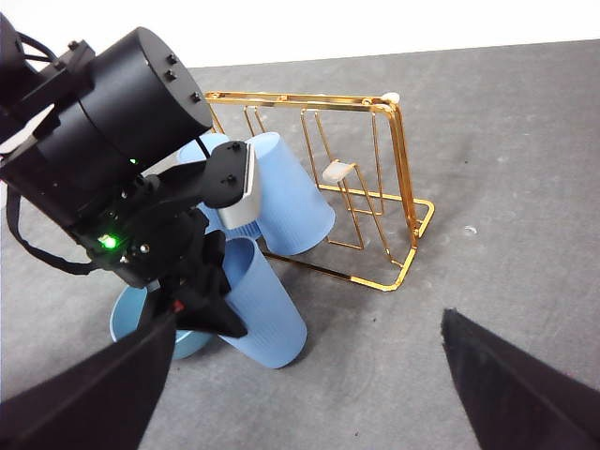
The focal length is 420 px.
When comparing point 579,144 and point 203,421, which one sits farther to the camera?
point 579,144

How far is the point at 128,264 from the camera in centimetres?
26.6

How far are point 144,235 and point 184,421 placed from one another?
21.7cm

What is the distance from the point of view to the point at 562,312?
35.3 centimetres

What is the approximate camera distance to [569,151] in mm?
471

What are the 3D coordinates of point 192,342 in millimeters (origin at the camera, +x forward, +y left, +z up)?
(402, 109, -113)

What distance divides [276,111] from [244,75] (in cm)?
20.7

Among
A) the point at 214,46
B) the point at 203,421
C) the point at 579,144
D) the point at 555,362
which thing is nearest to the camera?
the point at 555,362

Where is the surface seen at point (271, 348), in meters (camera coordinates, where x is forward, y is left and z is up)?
(0.363, 0.031, -0.107)

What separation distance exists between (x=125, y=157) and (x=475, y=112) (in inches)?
18.94

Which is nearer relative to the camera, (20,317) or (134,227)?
(134,227)

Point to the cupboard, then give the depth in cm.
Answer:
(404,172), 38.1 cm

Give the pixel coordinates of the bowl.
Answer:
[132, 323]

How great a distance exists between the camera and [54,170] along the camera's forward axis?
226 mm

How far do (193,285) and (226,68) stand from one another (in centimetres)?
77.5

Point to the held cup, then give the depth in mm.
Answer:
(267, 314), 343 mm

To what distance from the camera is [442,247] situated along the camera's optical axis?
43.5 centimetres

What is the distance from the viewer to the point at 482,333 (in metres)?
0.104

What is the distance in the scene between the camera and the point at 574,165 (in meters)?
0.456

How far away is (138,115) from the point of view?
0.713 ft
